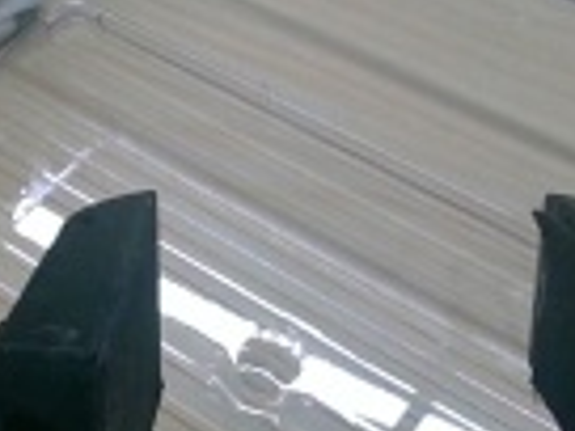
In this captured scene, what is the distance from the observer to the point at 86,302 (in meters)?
0.08

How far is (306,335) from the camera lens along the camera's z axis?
225mm

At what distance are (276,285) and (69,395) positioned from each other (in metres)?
0.16

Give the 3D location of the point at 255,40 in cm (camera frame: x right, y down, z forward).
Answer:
(-1.0, -5.4, 28.4)

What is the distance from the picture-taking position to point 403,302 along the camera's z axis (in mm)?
230

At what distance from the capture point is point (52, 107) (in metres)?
0.27

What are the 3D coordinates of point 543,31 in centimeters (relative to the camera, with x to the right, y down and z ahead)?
(8.0, -5.7, 28.8)

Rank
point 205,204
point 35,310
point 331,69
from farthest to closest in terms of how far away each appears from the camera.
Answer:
point 331,69 > point 205,204 > point 35,310

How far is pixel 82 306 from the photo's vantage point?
81 mm

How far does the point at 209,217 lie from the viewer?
0.803 ft

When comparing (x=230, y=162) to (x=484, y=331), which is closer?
(x=484, y=331)

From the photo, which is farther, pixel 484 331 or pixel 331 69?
pixel 331 69

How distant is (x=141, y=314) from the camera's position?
0.09 meters

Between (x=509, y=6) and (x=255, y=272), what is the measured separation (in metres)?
0.13

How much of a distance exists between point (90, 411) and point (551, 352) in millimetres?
54

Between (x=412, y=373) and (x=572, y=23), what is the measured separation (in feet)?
0.45

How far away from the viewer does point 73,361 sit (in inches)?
2.89

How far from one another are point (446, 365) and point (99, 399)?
0.16m

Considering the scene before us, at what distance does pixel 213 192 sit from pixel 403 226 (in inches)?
2.05

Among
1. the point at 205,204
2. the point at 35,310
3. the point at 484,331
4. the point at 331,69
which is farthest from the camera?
the point at 331,69

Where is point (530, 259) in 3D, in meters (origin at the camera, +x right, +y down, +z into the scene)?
(0.063, 0.011, 0.238)

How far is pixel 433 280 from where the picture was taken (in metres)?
0.23

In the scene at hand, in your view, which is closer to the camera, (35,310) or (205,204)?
(35,310)
